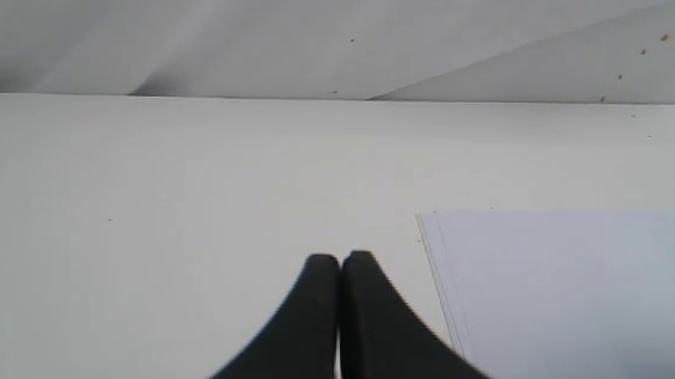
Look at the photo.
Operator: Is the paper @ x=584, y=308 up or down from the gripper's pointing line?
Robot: Down
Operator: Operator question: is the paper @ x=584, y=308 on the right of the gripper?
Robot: Yep
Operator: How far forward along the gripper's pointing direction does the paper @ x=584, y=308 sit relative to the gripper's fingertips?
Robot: 0.247 meters
